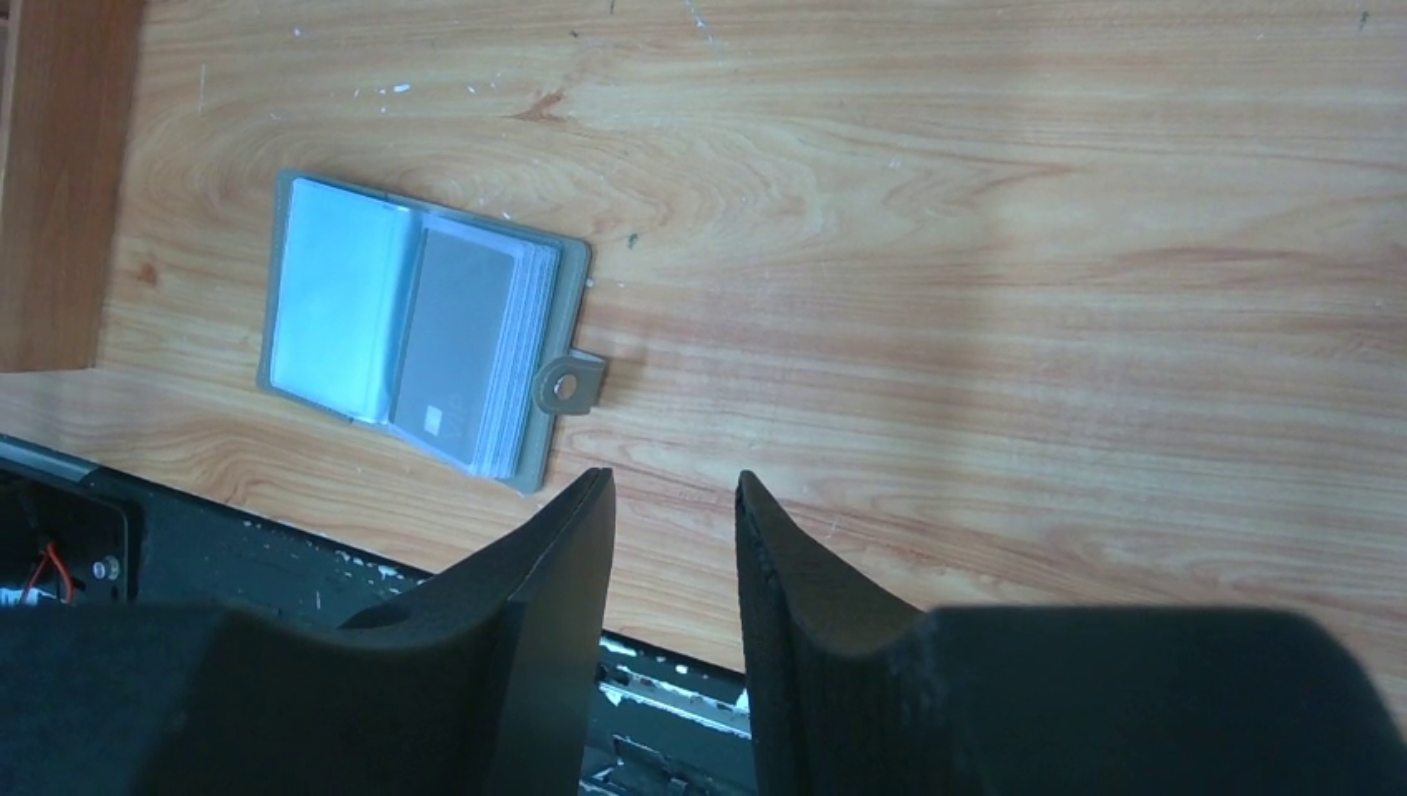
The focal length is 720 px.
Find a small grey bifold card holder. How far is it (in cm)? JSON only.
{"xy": [422, 291], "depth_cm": 29.3}
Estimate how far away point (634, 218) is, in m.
0.269
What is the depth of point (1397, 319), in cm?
18.6
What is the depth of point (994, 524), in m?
0.229
